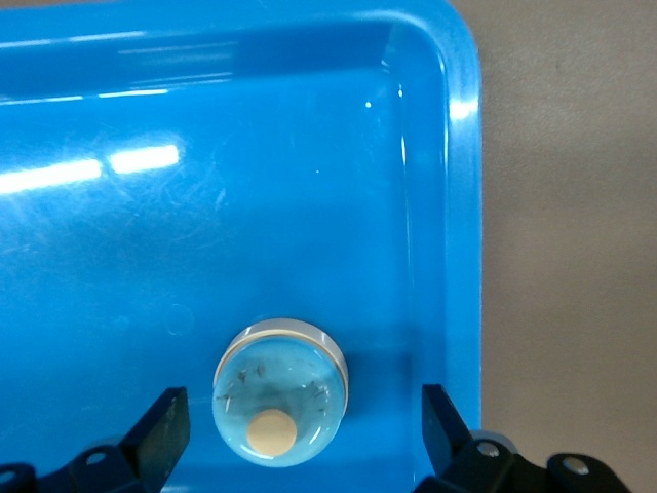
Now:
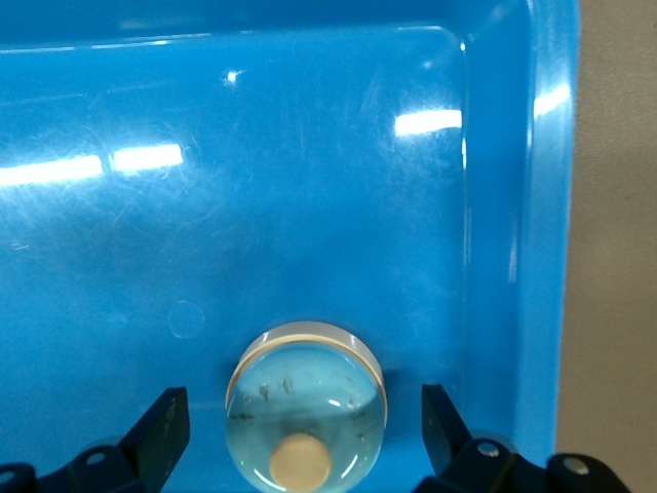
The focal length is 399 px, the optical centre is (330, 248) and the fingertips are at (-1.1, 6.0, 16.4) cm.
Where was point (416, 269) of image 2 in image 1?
[369, 267]
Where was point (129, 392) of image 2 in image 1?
[131, 390]
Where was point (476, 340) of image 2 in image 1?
[419, 327]
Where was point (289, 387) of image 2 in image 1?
[262, 372]
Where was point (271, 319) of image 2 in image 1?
[251, 317]
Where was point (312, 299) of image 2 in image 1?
[283, 299]
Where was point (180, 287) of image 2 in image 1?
[173, 292]
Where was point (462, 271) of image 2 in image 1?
[407, 265]
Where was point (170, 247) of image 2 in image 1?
[163, 259]
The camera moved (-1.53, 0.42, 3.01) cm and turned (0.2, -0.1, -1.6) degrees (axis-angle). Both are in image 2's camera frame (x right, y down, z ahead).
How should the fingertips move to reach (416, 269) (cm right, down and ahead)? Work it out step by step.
In image 1: (369, 267)
Lens distortion: small
With the camera's turn undone = (369, 267) rotated by (-0.2, 0.1, 1.6) degrees = (369, 269)
Disparity in x = 369 − 416 = -47 px
Pixels from centre = 369 − 330 = 39 px
Depth = (focal length × move right − pixels from centre × move ahead) / disparity = (399 × (-1.53) − 39 × 3.01) / (-47) = (-610.47 − 117.39) / (-47) = -727.86 / (-47) = 15.5 cm
Right of the camera = (x − centre x) × depth / focal length = (416 − 330) × 15.5 / 399 = 3.3 cm
Down from the camera = (y − centre y) × depth / focal length = (269 − 248) × 15.5 / 399 = 0.8 cm
Offset = (right, down, depth) − fingertips = (3.3, 0.8, 15.5) − (-1.1, 6.0, 16.4) = (4.4, -5.2, -0.9) cm
If I closed now, would that point be between the fingertips? no
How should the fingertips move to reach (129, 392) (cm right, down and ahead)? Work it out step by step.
In image 1: (131, 390)
Lens distortion: small
With the camera's turn undone = (131, 390) rotated by (-0.2, 0.1, 1.6) degrees = (128, 386)
Disparity in y = 386 − 392 = -6 px, too small to triangulate
Estimated depth ≈ 17.0 cm
Right of the camera ≈ -8.7 cm
Down from the camera ≈ 6.2 cm
Offset = (right, down, depth) − fingertips = (-8.7, 6.2, 17.0) − (-1.1, 6.0, 16.4) = (-7.6, 0.2, 0.6) cm
If I closed now, would that point be between the fingertips? no
